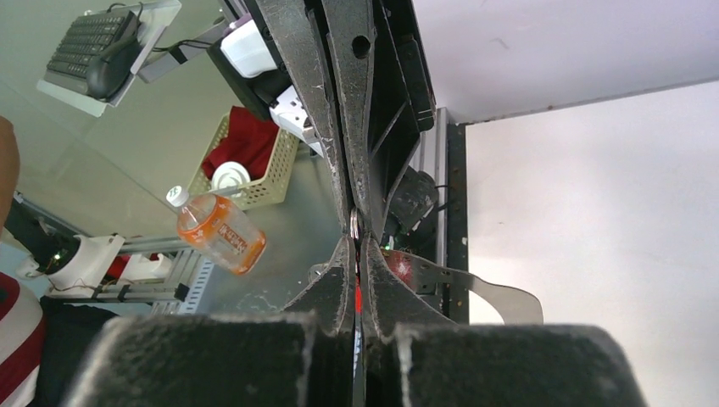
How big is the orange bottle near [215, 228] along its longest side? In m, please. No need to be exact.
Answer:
0.19 m
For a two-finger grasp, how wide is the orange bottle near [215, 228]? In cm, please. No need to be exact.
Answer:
10 cm
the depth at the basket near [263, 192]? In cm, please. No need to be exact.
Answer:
75 cm
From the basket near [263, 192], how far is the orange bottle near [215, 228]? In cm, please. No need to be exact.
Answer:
17 cm
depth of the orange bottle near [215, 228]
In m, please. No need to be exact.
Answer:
0.60 m
